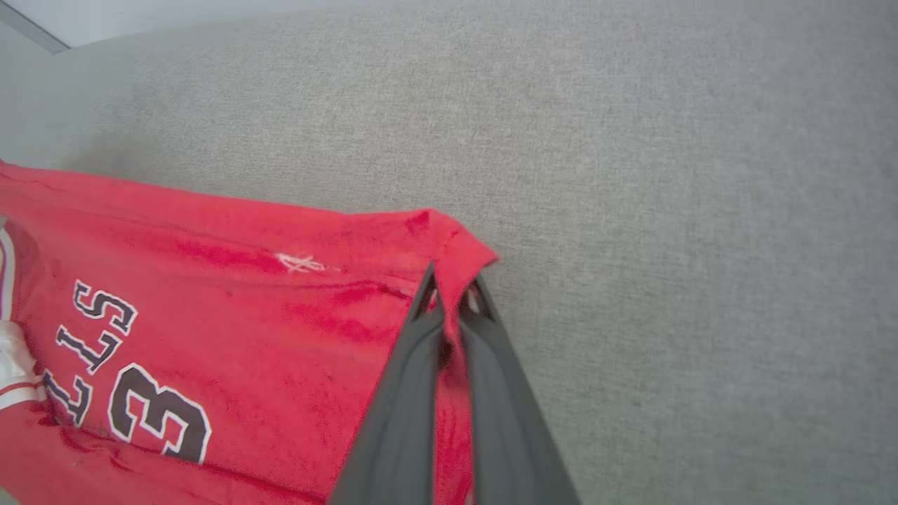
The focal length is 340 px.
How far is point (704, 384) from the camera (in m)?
0.142
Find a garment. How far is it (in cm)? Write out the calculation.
Location: (207, 307)
Opposite edges: (219, 474), (248, 201)
Size in pixels = √((248 − 219)² + (474 − 201)²) = 275 px
True size ≈ 15.3 cm
Depth = focal length × true size / size in pixels = 340 × 15.3 / 275 = 18.9 cm
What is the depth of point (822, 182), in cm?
16.0
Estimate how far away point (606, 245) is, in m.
0.169
